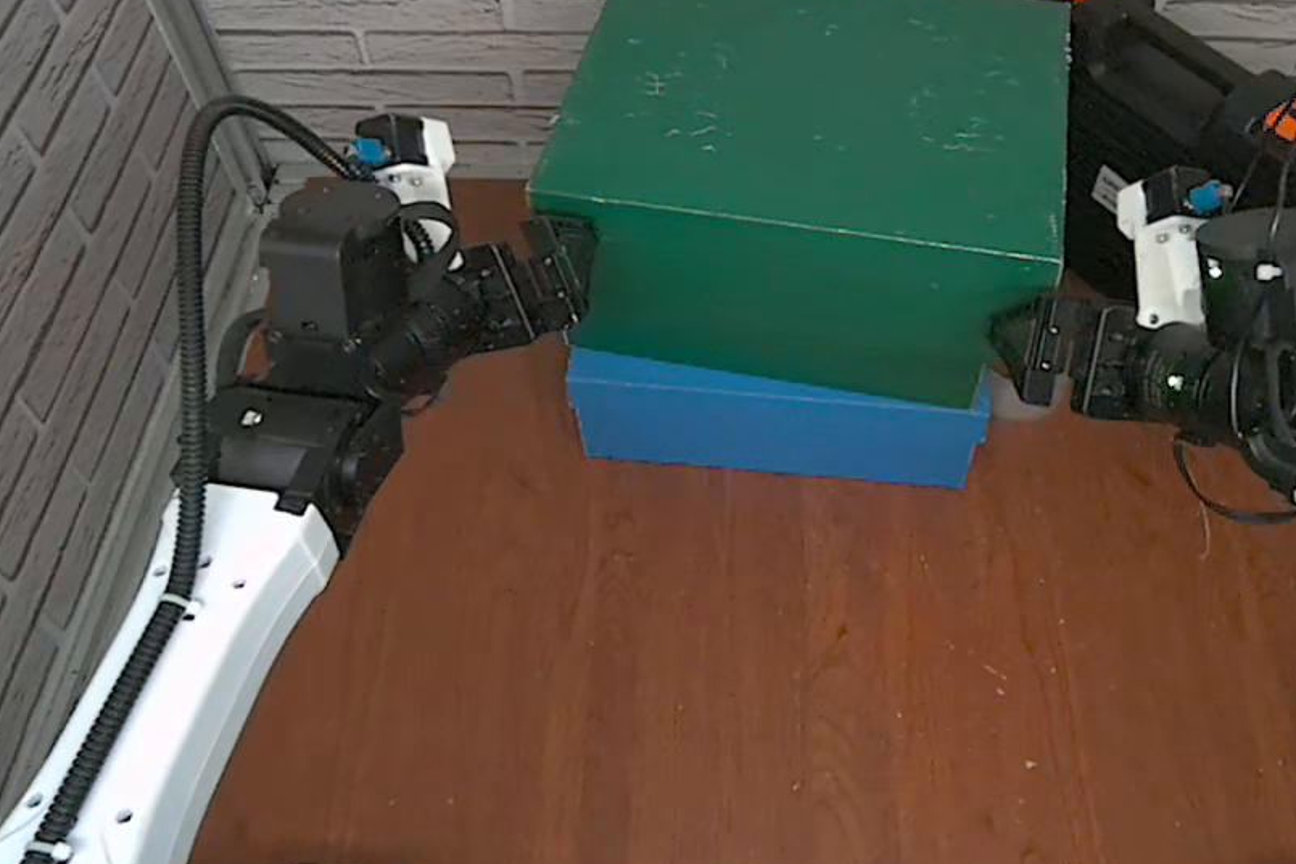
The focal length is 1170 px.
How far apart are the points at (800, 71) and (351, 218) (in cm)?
35.6
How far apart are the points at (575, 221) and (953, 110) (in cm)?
26.5
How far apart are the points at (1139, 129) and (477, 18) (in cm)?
62.2
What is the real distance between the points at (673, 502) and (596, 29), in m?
0.40
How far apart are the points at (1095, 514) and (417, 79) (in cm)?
77.0
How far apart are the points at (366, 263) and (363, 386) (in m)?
0.06
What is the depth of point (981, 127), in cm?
77.2
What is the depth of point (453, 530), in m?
0.97
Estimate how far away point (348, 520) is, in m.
0.55
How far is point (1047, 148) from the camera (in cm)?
75.7
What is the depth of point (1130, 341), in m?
0.66
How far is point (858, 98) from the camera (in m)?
0.79
